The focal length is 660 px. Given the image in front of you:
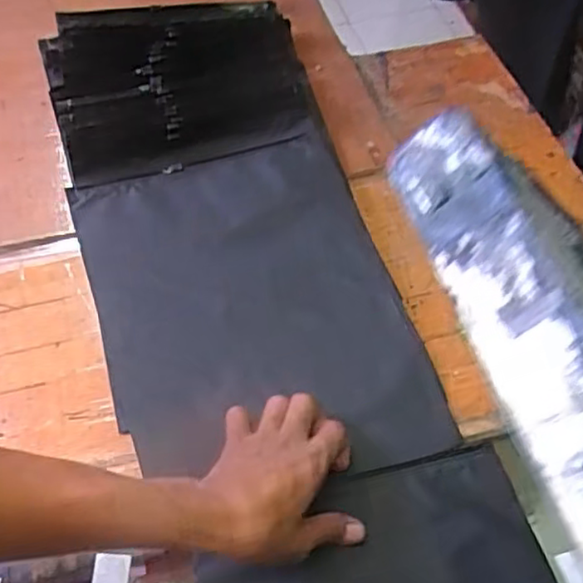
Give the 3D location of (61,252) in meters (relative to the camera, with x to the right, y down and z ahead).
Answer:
(-0.220, -0.037, 0.629)

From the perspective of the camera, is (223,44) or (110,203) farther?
(223,44)

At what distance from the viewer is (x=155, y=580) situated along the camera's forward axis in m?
0.467

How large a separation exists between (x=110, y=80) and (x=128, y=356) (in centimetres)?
31.3

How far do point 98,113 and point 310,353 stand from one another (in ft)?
1.035

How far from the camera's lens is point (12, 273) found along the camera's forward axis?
2.022 feet

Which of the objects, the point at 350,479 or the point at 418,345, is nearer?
the point at 350,479

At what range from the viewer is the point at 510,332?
17.5 cm

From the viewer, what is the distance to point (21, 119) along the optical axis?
711 mm

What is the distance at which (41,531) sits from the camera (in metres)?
0.360

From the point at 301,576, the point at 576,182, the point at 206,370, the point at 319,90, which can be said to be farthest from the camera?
the point at 319,90

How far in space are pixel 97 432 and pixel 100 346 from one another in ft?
0.259

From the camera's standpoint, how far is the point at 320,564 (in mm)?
477

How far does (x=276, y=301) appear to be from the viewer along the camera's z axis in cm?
59.0

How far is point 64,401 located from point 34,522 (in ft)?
0.655

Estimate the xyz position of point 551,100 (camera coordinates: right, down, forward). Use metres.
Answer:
(0.453, -0.332, 1.203)

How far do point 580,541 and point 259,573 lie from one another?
36.3 centimetres

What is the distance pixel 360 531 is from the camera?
19.10 inches

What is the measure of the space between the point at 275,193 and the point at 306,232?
0.053m

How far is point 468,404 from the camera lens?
55.8cm

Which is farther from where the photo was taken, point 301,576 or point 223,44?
point 223,44

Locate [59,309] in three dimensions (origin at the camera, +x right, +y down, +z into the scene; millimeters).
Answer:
(-213, 17, 600)

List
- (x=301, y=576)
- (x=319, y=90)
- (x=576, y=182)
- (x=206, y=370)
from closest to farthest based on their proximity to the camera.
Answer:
(x=301, y=576)
(x=206, y=370)
(x=576, y=182)
(x=319, y=90)
